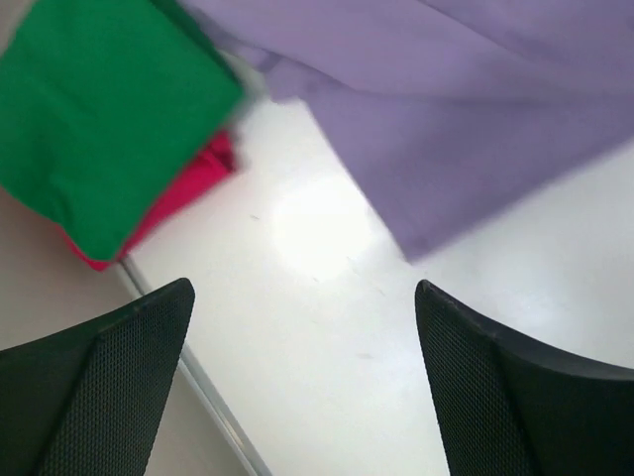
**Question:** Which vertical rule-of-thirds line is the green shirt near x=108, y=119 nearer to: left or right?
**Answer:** Left.

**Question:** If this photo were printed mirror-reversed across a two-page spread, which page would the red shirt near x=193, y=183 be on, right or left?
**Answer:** Right.

